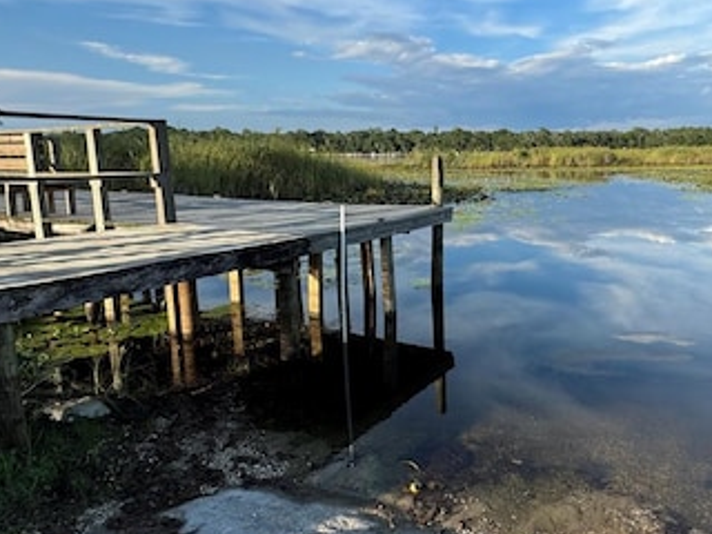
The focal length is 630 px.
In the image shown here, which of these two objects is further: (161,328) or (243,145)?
(243,145)

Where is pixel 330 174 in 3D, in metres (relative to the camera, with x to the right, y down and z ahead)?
(-0.57, -2.54, 17.49)

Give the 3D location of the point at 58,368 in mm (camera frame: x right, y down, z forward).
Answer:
(-2771, 957, 6720)

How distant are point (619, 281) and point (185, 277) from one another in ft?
24.7

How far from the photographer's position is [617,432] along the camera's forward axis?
16.1ft

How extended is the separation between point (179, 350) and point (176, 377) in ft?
2.37

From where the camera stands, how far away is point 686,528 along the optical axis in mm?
3530

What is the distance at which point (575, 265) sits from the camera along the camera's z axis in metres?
11.3

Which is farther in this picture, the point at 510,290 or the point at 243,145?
the point at 243,145

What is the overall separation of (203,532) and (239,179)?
12844 millimetres

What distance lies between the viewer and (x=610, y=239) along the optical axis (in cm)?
1387

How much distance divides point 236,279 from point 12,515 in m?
3.97

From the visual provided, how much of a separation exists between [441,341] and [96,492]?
4382mm

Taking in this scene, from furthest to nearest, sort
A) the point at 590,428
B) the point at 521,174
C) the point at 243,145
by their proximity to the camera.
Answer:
the point at 521,174 → the point at 243,145 → the point at 590,428

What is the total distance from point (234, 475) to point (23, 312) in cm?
166

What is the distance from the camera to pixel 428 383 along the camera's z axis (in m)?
6.41

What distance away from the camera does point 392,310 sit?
7.79m

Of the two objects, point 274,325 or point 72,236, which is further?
point 274,325

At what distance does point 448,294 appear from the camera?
391 inches

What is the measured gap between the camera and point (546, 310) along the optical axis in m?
8.65

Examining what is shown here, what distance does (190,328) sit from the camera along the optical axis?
7.37 m

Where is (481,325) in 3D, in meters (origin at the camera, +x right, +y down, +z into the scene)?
(1.70, 0.77, 8.21)

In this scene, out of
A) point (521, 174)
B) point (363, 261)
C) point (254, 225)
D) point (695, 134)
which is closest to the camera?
point (254, 225)
